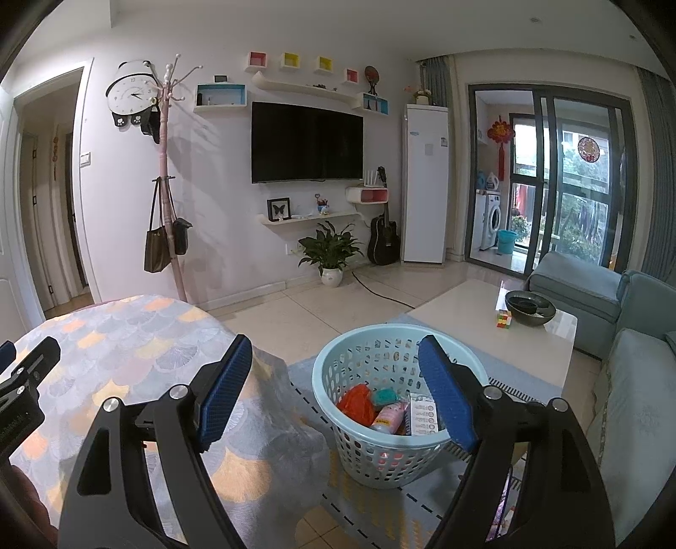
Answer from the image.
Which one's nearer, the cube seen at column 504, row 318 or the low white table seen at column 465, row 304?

The cube is closest.

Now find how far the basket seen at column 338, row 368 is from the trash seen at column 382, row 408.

Straight line: 14cm.

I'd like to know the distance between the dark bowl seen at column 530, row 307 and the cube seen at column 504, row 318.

21cm or so.

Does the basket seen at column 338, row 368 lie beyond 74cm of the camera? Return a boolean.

false

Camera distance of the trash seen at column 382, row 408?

The camera is 46cm from the trash seen at column 382, row 408.

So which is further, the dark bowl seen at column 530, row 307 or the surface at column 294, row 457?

It's the dark bowl seen at column 530, row 307.

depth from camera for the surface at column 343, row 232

About 242cm.

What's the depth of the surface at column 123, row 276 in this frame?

The depth is 134cm.

